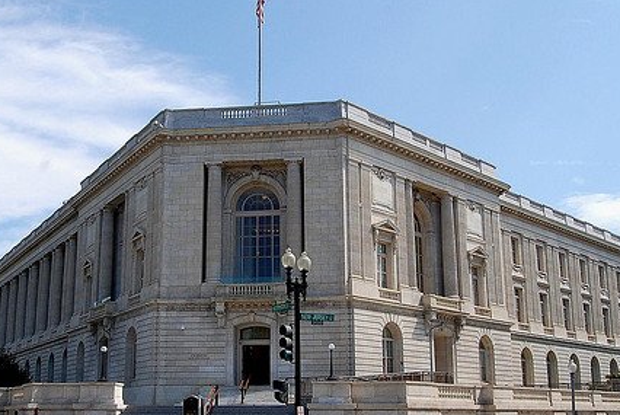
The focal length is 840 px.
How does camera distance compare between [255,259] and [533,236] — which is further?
[533,236]

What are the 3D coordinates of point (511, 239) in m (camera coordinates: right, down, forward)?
(16.90, 2.69, 70.33)

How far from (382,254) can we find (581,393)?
560 inches

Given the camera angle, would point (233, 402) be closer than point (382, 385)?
No

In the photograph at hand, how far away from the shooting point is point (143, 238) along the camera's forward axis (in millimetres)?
51185

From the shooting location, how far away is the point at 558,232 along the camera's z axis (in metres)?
77.2

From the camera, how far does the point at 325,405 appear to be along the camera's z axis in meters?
35.2

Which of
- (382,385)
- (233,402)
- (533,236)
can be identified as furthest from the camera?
(533,236)

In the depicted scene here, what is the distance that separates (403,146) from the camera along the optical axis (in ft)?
171

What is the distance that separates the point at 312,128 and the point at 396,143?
6018 millimetres

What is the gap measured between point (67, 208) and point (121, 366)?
21.8 metres

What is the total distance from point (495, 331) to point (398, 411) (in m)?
24.8

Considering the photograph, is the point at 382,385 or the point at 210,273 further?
the point at 210,273

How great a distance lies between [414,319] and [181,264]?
47.3 feet

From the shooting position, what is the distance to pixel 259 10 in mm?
53578

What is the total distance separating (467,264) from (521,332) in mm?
15166

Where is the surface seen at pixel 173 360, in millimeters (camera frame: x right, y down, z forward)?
(-7539, 8464, 46225)

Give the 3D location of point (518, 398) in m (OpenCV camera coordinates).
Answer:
(10.62, 9.70, 42.48)

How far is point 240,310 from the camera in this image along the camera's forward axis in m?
46.6

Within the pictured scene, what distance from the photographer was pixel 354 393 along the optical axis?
35.5 metres

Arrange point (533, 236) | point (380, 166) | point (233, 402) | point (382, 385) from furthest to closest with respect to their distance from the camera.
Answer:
point (533, 236)
point (380, 166)
point (233, 402)
point (382, 385)

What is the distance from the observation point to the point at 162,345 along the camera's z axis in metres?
46.4

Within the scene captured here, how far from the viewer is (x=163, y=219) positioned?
1909 inches
